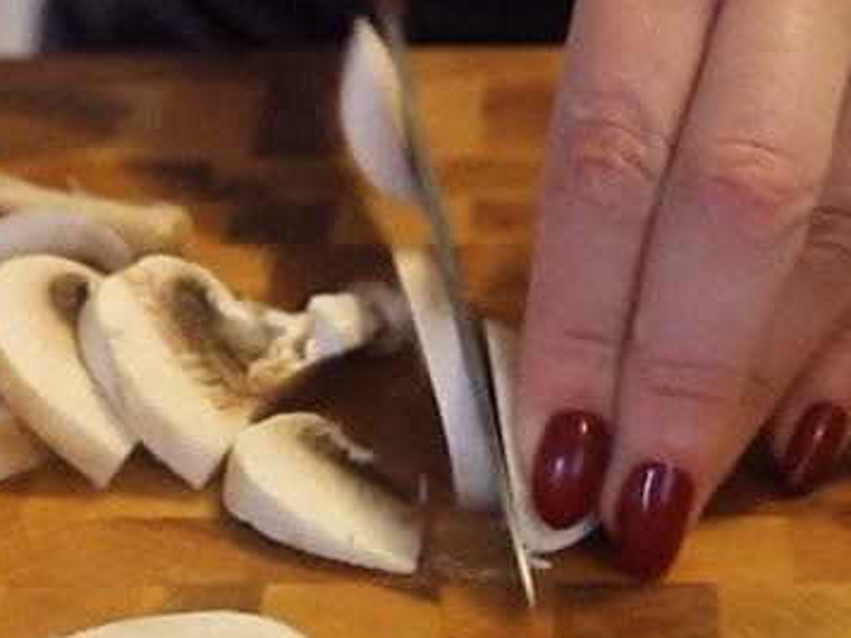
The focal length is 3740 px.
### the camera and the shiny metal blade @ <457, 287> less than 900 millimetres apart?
Yes

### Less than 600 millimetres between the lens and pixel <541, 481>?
Yes

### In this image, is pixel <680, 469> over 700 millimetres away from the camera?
No

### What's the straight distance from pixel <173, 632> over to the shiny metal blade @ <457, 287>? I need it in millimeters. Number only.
68

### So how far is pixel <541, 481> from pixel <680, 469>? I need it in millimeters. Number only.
18

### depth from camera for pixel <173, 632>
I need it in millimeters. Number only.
468

